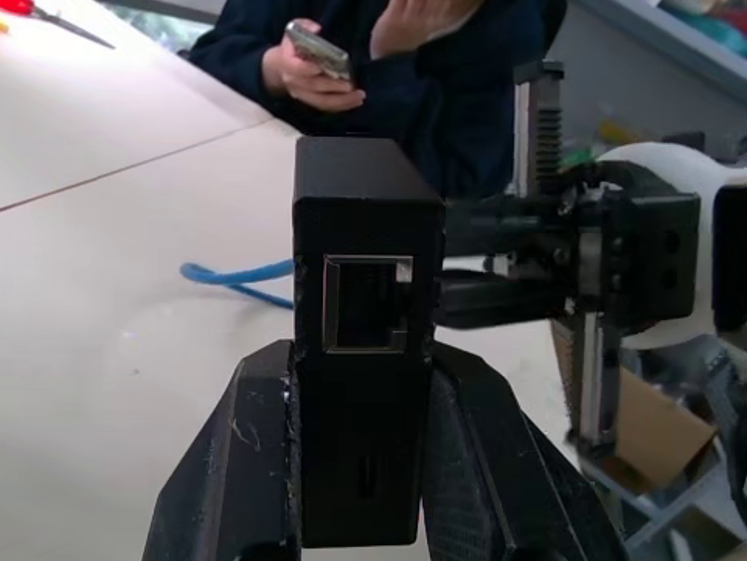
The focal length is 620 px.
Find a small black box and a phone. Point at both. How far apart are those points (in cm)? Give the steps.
Small black box: pixel (367, 213), depth: about 8.3 cm
Phone: pixel (312, 47), depth: about 61.7 cm
Difference across the image: about 25.4 cm
Depth difference = 61.7 - 8.3 = 53.4 cm
Straight-line distance = sqrt(difference across the image^2 + depth difference^2) = sqrt(25.4^2 + 53.4^2) = 59.1 cm
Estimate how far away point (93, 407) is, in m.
0.253
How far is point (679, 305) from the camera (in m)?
0.168
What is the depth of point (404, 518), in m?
0.096
